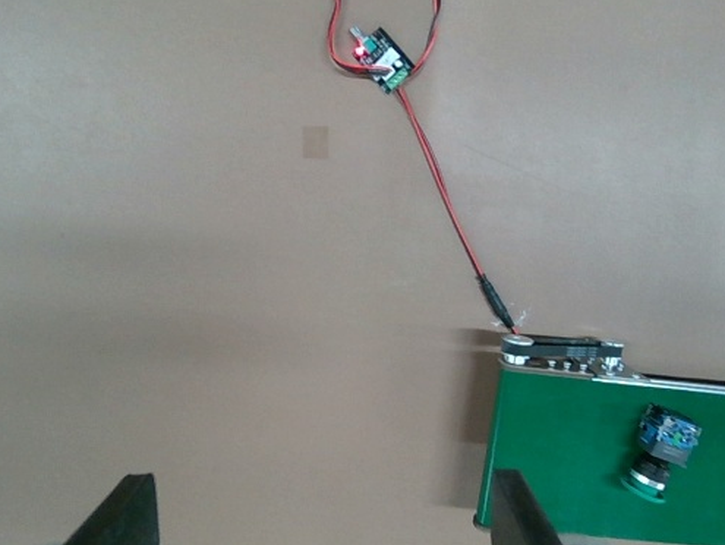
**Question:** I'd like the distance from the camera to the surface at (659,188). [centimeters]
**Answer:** The camera is 54.0 cm from the surface at (659,188).

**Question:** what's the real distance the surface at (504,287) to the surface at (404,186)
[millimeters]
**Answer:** Roughly 138 mm in a straight line.

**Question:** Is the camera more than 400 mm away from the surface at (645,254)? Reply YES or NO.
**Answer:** YES

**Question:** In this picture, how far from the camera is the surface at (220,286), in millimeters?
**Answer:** About 543 mm from the camera.

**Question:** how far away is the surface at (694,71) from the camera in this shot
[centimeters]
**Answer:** Maybe 52.4 cm.

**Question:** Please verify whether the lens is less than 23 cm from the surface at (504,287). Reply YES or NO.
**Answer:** NO

